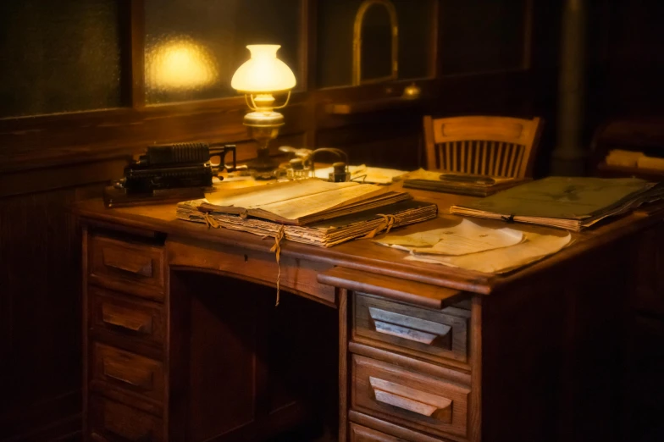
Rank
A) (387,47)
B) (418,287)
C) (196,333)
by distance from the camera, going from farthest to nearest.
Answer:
1. (387,47)
2. (196,333)
3. (418,287)

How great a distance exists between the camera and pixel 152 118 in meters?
2.99

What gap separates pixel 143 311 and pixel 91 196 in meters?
0.55

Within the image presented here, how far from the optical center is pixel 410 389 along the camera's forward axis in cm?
197

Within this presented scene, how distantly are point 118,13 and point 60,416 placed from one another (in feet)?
4.31

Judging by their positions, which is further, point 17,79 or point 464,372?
point 17,79

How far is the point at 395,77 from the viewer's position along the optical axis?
14.0ft

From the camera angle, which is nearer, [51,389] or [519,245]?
[519,245]

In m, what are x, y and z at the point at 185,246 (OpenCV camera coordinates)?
(-0.39, 0.07, 2.37)

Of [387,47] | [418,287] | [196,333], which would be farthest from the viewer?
[387,47]

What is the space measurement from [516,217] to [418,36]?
7.64 ft

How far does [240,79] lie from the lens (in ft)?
9.77

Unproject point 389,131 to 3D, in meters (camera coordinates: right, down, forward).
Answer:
(0.27, -0.42, 4.25)

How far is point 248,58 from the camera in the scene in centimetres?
340

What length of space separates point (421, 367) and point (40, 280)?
4.54 ft

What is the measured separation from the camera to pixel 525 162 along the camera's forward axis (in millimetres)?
3336

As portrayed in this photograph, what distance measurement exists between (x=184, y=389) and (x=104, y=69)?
1.07 meters

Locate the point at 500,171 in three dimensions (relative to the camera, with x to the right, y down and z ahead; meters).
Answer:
(0.71, -0.21, 3.81)

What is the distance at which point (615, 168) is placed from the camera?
4.56 meters

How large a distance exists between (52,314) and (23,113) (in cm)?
63

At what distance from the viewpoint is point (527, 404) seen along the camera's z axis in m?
2.09

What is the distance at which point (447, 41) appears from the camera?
4.65 metres

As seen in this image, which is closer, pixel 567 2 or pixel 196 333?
pixel 196 333
